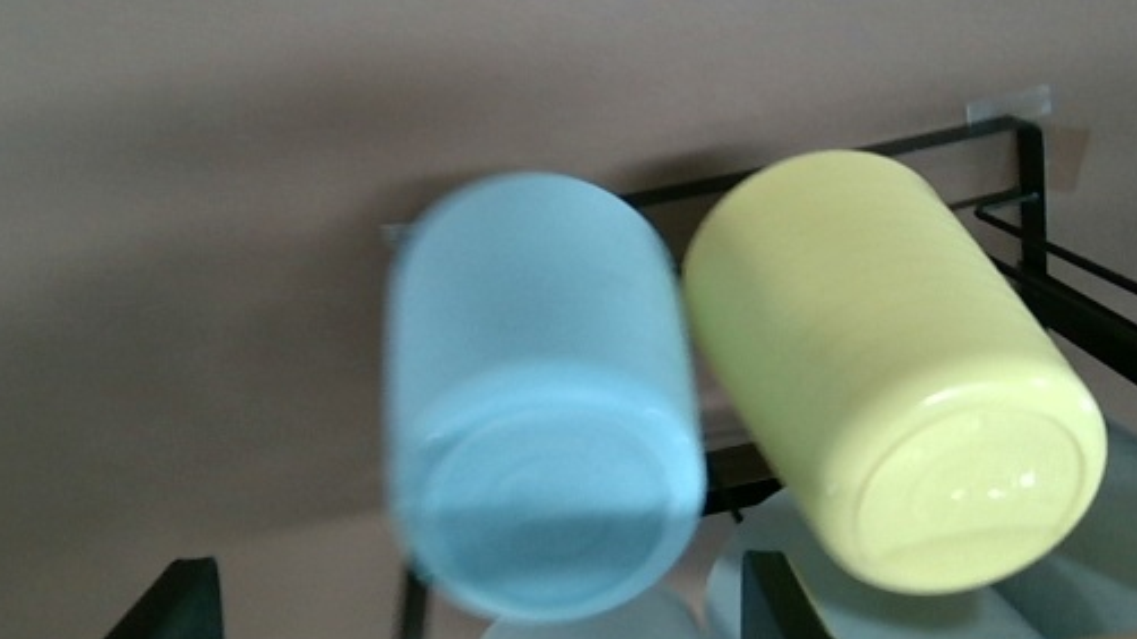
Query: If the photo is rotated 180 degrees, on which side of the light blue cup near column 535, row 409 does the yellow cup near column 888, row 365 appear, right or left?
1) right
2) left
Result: 2
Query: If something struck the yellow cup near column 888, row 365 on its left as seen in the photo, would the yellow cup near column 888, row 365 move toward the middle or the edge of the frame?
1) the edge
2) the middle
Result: 1
